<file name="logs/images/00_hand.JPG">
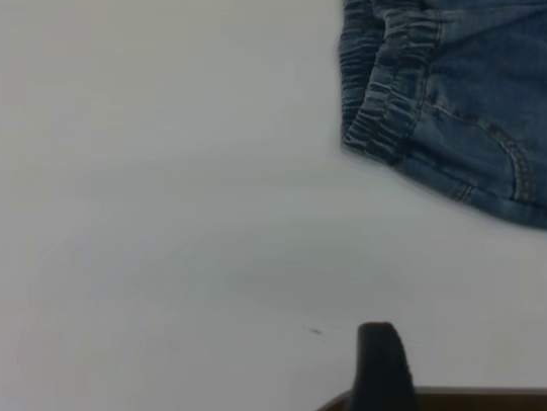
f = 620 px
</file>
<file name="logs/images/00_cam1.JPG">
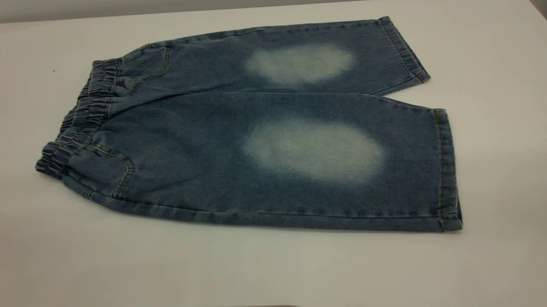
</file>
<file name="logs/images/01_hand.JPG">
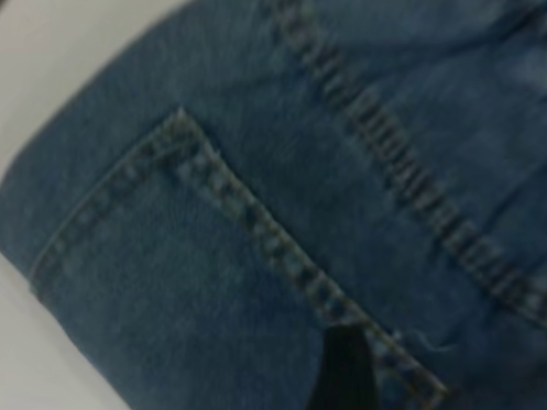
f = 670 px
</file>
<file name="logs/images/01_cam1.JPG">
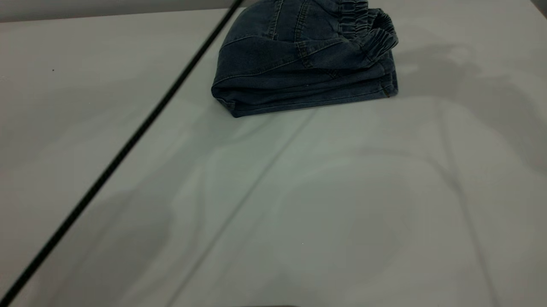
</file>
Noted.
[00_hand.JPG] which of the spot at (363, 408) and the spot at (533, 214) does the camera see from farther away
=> The spot at (533, 214)
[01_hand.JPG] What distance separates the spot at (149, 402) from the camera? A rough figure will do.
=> 243 mm
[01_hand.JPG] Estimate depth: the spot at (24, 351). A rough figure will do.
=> 262 mm
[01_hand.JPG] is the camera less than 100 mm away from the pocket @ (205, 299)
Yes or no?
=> No
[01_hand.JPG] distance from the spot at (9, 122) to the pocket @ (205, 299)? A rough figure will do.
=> 110 mm
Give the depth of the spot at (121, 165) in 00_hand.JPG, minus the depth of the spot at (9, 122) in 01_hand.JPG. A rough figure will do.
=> 193 mm
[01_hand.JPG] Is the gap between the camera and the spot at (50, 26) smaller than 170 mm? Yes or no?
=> No
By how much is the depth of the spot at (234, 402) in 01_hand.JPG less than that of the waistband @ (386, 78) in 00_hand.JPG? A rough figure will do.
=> 223 mm
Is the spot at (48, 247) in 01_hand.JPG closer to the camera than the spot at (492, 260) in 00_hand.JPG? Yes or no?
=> Yes
